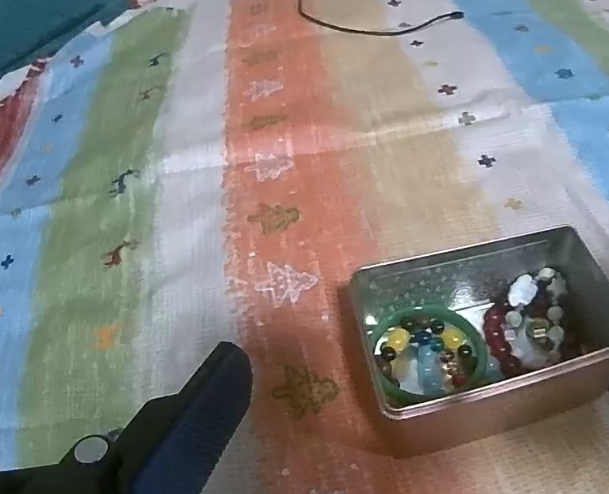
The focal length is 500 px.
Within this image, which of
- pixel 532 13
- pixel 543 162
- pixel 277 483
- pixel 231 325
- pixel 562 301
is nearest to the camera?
pixel 277 483

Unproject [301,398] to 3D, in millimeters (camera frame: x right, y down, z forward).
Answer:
(-5, 91, 294)

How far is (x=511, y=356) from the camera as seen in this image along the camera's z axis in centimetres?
29.2

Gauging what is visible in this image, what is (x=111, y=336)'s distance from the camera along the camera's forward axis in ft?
1.136

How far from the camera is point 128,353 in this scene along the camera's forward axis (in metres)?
0.335

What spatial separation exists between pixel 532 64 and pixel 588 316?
35.5 centimetres

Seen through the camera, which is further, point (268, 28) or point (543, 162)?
point (268, 28)

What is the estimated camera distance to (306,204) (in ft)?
1.328

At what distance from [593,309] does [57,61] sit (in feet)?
2.370

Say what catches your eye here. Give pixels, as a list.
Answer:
- bracelets [529,325]

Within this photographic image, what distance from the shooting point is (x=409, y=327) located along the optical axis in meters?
0.308

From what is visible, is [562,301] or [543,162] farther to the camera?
[543,162]

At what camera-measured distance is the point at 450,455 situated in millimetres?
259

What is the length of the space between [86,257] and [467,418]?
1.070 feet

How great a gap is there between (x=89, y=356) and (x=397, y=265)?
233 mm

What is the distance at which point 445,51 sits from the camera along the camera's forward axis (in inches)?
21.03

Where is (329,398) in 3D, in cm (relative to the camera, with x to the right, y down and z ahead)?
(1.2, 9.1, 29.4)

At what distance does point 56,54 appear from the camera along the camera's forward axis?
649 millimetres
